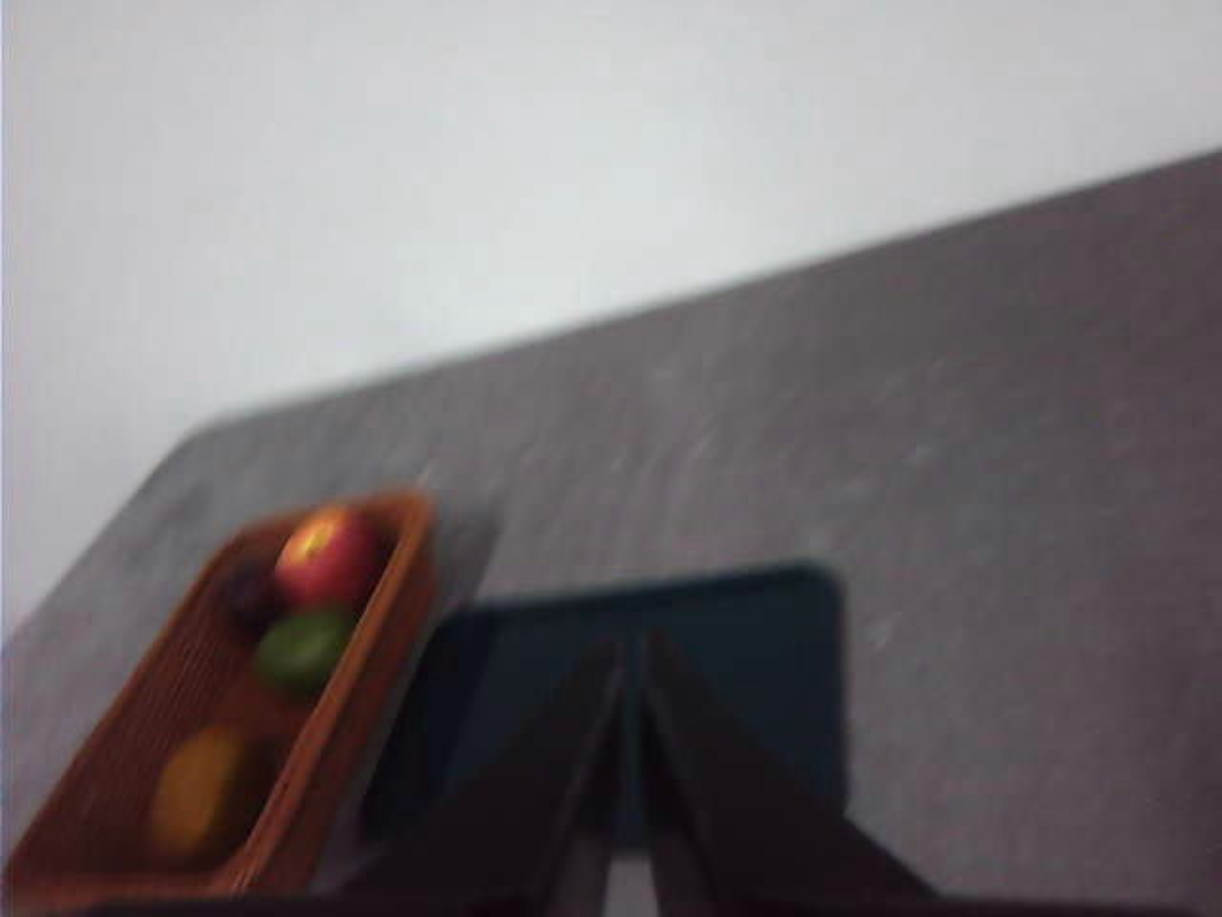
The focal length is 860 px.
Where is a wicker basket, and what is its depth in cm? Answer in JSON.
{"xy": [83, 854], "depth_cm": 50.6}
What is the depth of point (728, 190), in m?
0.724
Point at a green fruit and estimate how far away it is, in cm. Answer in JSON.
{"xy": [298, 654], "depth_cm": 52.7}
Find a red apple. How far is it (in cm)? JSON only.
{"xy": [329, 562], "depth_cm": 55.6}
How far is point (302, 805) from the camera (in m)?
0.454
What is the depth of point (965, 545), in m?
0.461
